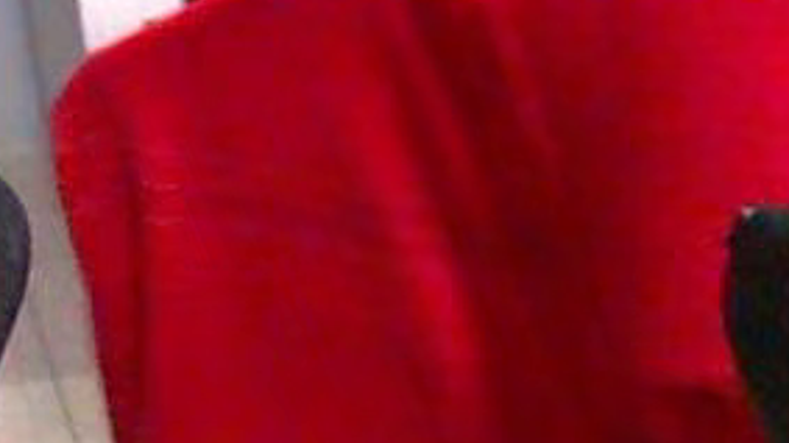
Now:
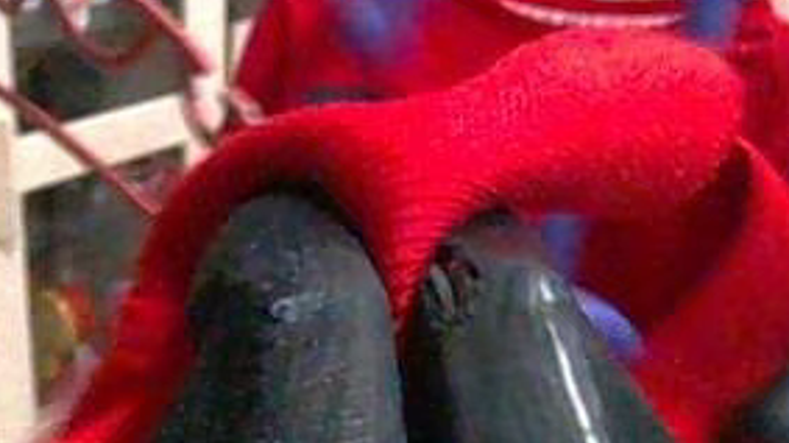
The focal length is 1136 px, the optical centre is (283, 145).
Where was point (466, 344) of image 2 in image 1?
on the gripper
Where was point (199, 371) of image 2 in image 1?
on the gripper
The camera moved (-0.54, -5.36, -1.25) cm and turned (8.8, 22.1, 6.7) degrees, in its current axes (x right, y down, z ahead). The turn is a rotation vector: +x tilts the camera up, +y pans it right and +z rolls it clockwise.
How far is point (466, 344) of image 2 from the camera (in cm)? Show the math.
Match in image 1: it moves with the camera, so can't triangulate
Depth by eye ≈ 7.0 cm
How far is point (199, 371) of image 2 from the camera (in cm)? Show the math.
Match in image 1: it moves with the camera, so can't triangulate
Depth by eye ≈ 6.8 cm
